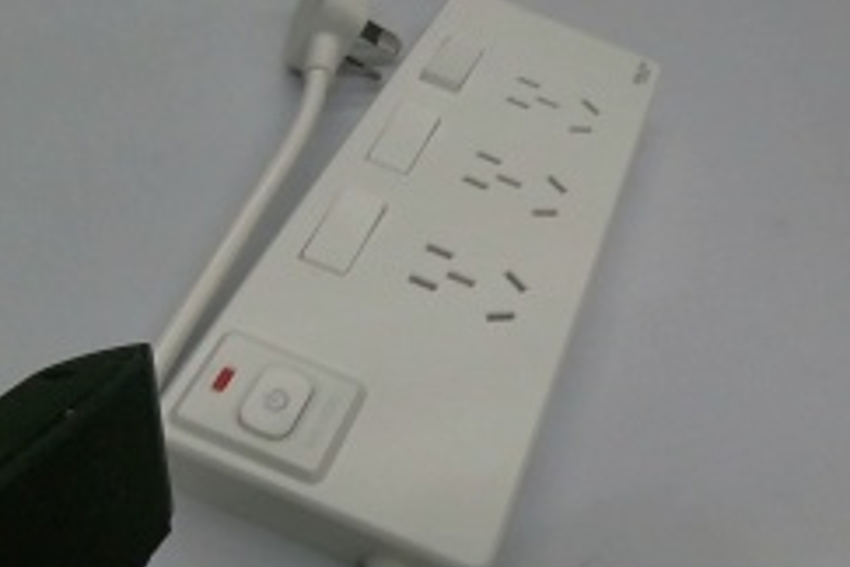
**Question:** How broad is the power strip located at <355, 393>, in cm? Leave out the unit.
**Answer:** 8

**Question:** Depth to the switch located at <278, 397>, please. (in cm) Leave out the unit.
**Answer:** 18

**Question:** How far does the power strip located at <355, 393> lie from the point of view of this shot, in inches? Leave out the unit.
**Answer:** 7

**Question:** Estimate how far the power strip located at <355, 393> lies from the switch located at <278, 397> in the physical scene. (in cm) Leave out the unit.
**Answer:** 2

